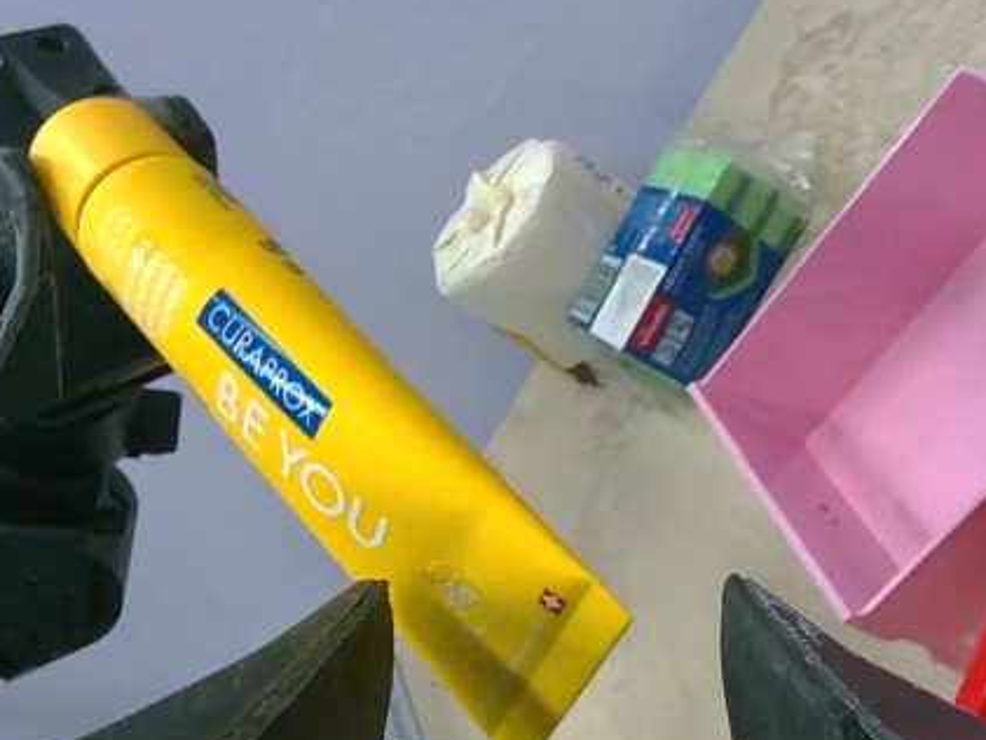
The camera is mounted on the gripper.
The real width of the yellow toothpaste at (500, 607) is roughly 0.027 m.
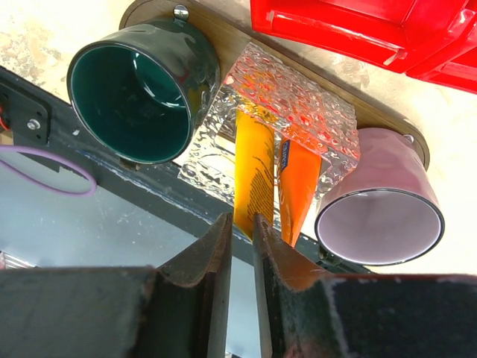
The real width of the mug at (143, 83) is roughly 0.112 m.
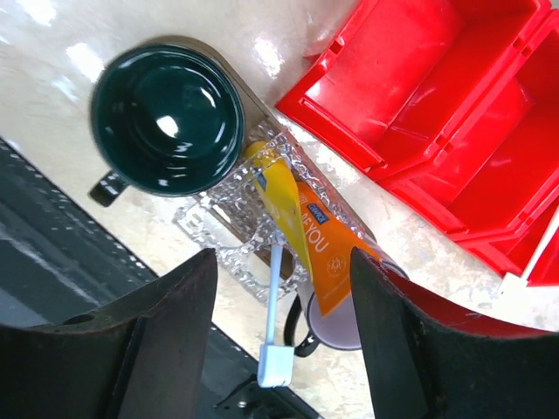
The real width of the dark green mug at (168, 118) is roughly 0.086 m.
